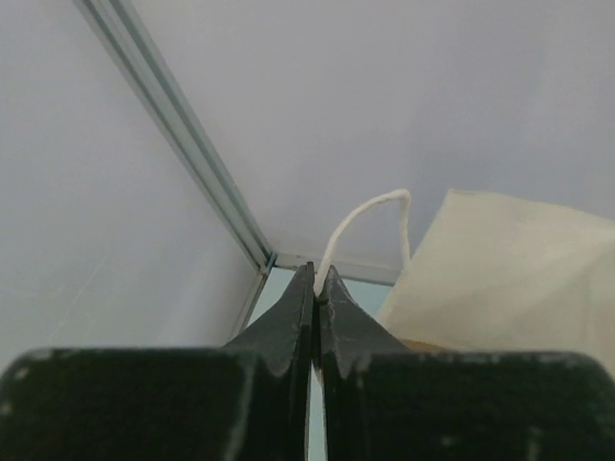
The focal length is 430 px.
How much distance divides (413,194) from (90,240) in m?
0.333

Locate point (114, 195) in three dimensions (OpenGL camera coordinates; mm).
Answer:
(-196, 36, -439)

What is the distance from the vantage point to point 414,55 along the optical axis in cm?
32.9

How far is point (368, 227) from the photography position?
1.782 feet

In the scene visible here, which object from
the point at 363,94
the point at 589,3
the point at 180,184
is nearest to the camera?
the point at 589,3

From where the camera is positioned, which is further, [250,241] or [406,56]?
[250,241]

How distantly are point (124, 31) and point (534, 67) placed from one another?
348mm

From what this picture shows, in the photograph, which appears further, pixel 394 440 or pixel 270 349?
pixel 270 349

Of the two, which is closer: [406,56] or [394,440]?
[394,440]

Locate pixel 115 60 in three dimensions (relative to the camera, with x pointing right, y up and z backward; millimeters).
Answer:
(-183, 162, -409)

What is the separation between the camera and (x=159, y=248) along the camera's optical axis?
50.6cm

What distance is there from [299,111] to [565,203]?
27.3cm

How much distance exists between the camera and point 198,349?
0.036 metres

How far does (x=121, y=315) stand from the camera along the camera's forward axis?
468mm

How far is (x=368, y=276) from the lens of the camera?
0.607 metres

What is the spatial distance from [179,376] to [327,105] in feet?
1.284

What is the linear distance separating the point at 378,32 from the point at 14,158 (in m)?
0.305

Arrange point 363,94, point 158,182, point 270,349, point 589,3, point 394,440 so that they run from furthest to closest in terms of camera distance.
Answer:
point 158,182, point 363,94, point 589,3, point 270,349, point 394,440

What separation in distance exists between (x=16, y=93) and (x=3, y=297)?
0.163m

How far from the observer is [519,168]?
0.385 m

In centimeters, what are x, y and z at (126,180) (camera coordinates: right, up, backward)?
(-18.8, 5.3, -44.9)

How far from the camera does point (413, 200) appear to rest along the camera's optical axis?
1.551 ft

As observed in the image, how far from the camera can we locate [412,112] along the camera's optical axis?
37.4 cm
